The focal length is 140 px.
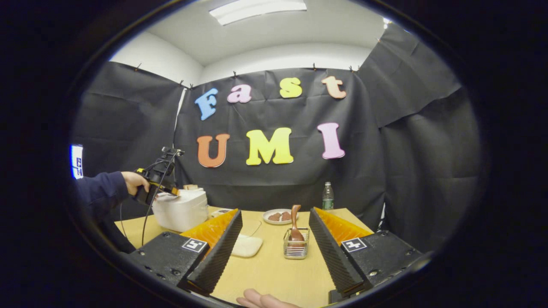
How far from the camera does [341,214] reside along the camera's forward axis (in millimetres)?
661

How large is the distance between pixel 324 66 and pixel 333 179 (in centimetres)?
131.3

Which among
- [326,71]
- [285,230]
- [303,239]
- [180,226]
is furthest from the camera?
[326,71]

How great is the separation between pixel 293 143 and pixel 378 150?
27.13 inches

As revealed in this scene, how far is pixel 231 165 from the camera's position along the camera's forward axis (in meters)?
1.019

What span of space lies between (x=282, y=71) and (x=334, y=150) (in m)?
1.007

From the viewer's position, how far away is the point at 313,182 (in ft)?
3.010

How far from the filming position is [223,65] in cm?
172.0

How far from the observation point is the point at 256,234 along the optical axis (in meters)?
0.525

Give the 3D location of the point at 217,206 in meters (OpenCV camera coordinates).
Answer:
(-0.460, 0.449, 0.959)

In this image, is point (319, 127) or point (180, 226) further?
point (319, 127)

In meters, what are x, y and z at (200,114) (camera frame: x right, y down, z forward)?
(-0.700, -0.456, 1.087)

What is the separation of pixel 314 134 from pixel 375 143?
506mm

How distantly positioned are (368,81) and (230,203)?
66.86 inches

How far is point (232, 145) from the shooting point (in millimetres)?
1045

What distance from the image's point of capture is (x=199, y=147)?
1.030 metres

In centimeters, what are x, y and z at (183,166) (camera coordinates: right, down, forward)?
(-78.6, 9.1, 99.2)

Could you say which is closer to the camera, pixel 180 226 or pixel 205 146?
pixel 180 226

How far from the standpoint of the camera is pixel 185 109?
1.107 m

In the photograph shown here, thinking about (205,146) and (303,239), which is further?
(205,146)

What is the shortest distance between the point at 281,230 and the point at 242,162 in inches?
25.05

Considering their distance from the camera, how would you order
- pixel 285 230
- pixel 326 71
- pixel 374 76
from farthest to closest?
1. pixel 326 71
2. pixel 374 76
3. pixel 285 230

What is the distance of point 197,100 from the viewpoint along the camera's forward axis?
3.699 feet
